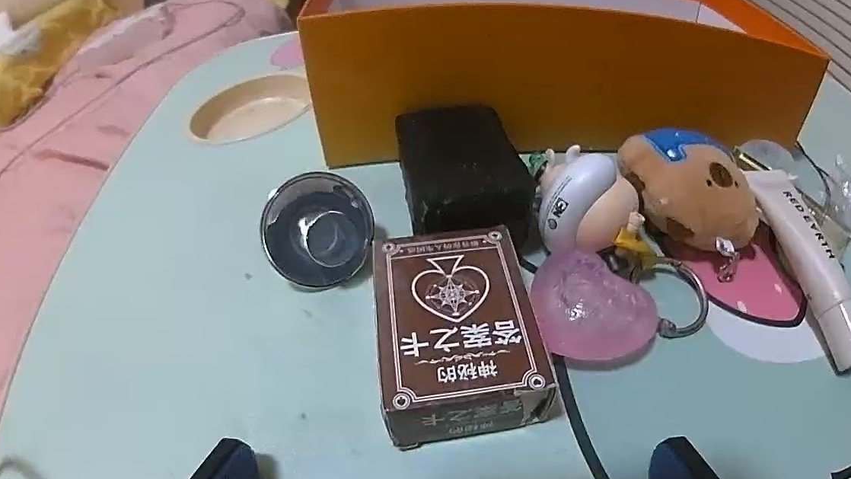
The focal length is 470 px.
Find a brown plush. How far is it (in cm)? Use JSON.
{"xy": [698, 201], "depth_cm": 13.8}
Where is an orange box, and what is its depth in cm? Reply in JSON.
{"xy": [584, 49], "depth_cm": 14.8}
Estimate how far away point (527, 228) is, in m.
0.14
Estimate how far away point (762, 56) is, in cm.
14.8
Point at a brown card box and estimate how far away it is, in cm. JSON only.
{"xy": [465, 366], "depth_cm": 10.4}
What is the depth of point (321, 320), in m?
0.14
